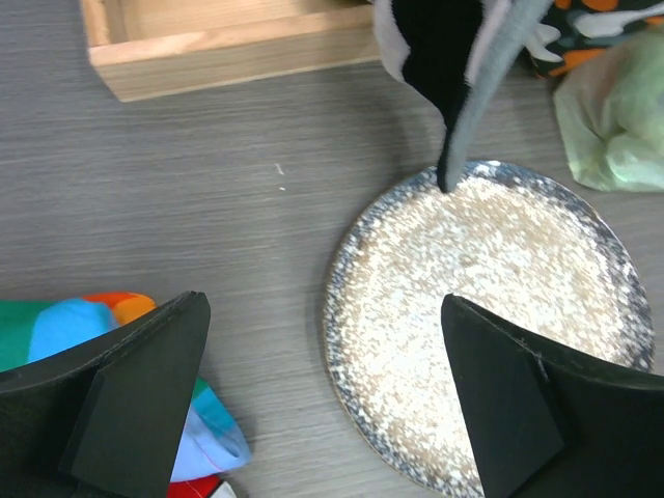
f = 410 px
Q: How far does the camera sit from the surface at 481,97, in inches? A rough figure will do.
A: around 8 inches
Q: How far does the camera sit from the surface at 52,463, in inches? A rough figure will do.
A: around 3 inches
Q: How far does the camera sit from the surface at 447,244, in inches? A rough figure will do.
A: around 14 inches
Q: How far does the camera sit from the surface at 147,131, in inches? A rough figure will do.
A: around 14 inches
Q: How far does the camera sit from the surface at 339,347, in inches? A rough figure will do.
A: around 12 inches
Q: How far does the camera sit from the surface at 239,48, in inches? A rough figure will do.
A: around 12 inches
